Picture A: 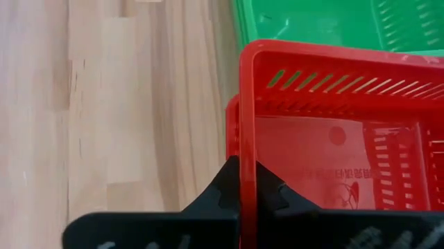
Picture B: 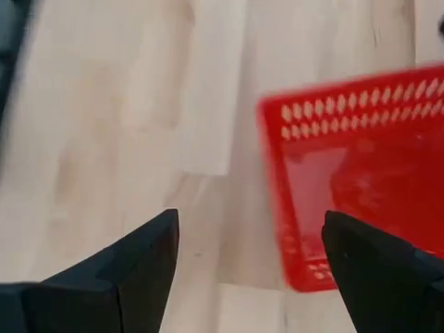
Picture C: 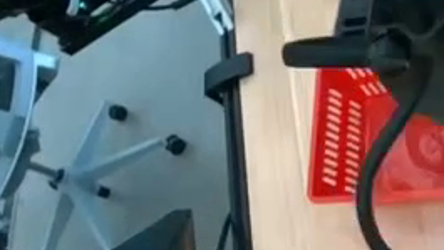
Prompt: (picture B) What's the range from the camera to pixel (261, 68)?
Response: 9.9 inches

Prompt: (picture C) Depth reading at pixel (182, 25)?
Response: 80.4 inches

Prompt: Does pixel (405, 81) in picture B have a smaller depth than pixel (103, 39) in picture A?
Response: Yes

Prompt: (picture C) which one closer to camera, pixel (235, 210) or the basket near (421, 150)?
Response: The basket near (421, 150)

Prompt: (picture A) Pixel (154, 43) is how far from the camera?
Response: 13.3 inches

